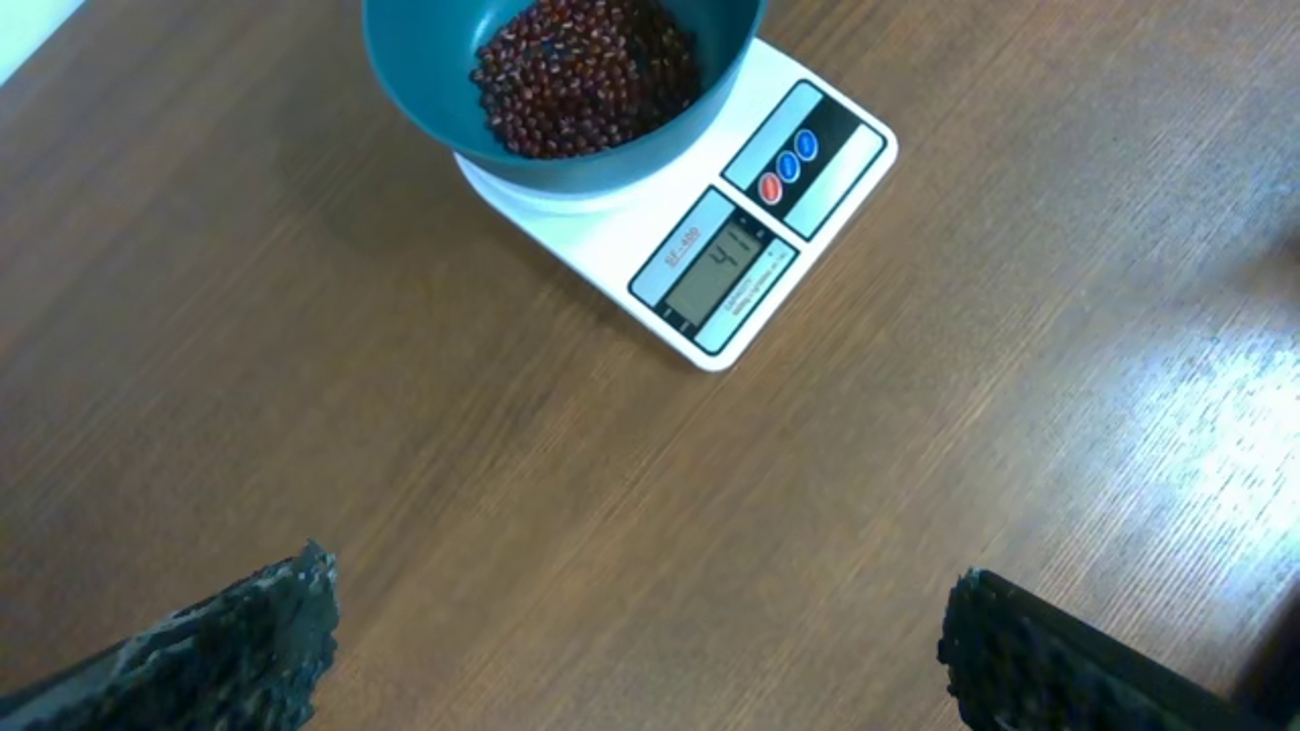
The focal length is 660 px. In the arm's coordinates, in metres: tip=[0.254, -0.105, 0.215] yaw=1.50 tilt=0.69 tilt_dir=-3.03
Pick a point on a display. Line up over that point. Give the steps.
Display: pixel (734, 250)
Spot straight below the gripper: (718, 543)
Offset right in the picture ≈ 0.010 m
Offset up in the picture ≈ 0.139 m
Picture right, in the arm's axes = (cos(yaw), sin(yaw)) = (cos(1.50), sin(1.50)) = (0.071, 0.997)
Picture up, in the arm's axes = (-sin(yaw), cos(yaw)) = (-0.997, 0.071)
Move = offset right × picture right + offset up × picture up = 0.010 × (0.071, 0.997) + 0.139 × (-0.997, 0.071) = (-0.138, 0.020) m
Goal = tip + move = (0.254, -0.105) + (-0.138, 0.020) = (0.116, -0.085) m
Distance to move = √((-0.138)² + 0.020²) = 0.139 m
Already lined up (within 0.02 m)? 0.139 ≥ 0.02, so no
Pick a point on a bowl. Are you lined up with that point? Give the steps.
Bowl: pixel (427, 33)
Spot straight below the gripper: (718, 543)
Offset right in the picture ≈ -0.128 m
Offset up in the picture ≈ 0.230 m
Picture right, in the arm's axes = (cos(yaw), sin(yaw)) = (cos(1.50), sin(1.50)) = (0.071, 0.997)
Picture up, in the arm's axes = (-sin(yaw), cos(yaw)) = (-0.997, 0.071)
Move = offset right × picture right + offset up × picture up = -0.128 × (0.071, 0.997) + 0.230 × (-0.997, 0.071) = (-0.238, -0.111) m
Goal = tip + move = (0.254, -0.105) + (-0.238, -0.111) = (0.016, -0.216) m
Distance to move = √((-0.238)² + (-0.111)²) = 0.263 m
Lined up (within 0.02 m)? 0.263 ≥ 0.02, so no
